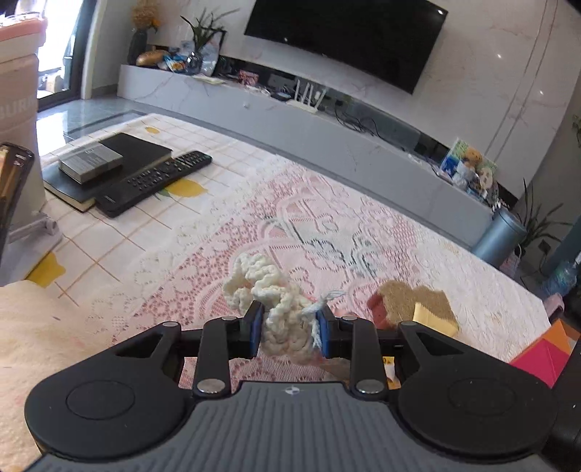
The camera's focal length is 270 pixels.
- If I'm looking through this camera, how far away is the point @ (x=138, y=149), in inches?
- 15.5 in
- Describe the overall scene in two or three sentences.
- A table with a patterned cloth stands in a living area, with various small items spread over it. Black gripper fingers reach in from the bottom, around a pale crumpled item. Behind the table, a dark screen hangs on a light wall above a long ledge with decorations and plants.
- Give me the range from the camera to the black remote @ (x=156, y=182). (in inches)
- 13.3 in
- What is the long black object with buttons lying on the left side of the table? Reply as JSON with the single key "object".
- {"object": "remote control"}
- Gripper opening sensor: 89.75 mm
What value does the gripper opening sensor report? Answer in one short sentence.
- The gripper opening sensor reports 89.75 mm.
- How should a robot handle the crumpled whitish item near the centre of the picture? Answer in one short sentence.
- Pinch it gently and lift it slowly, without catching the tablecloth underneath.
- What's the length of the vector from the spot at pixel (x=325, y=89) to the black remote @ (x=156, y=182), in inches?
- 66.2 in
